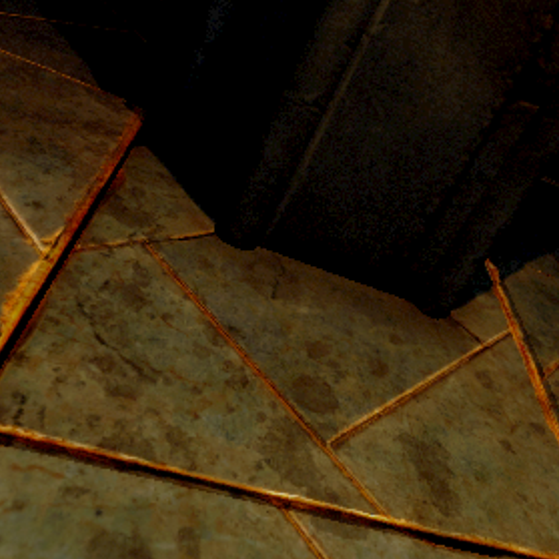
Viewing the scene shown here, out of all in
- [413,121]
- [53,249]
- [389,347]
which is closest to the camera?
[53,249]

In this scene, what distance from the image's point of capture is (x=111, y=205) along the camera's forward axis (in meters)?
1.43

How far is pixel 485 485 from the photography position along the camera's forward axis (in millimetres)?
1206

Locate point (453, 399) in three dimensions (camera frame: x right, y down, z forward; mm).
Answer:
(380, 255, 1368)

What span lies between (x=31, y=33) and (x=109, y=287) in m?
1.07

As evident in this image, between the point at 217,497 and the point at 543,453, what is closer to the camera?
the point at 217,497

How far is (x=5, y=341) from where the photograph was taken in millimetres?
1066

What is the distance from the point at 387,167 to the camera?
1.39 m

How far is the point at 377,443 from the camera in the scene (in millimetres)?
1187

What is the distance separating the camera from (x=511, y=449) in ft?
4.31

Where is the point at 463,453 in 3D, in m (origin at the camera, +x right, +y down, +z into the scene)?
(0.37, 0.34, 1.25)

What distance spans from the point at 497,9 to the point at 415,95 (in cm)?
24

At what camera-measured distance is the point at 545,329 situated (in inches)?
68.9

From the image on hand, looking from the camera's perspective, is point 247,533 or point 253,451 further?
point 253,451

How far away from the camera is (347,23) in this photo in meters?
1.18

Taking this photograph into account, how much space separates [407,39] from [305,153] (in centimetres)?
33

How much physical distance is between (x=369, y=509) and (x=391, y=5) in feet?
3.00

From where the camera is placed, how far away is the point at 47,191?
136 cm

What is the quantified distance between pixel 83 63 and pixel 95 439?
128cm

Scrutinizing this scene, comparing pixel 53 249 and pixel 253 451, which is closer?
pixel 253 451

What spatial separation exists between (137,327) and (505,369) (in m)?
0.88

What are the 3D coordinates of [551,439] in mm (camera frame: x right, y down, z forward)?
(610, 356, 1392)

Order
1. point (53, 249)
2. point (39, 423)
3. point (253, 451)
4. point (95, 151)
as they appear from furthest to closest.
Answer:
1. point (95, 151)
2. point (53, 249)
3. point (253, 451)
4. point (39, 423)
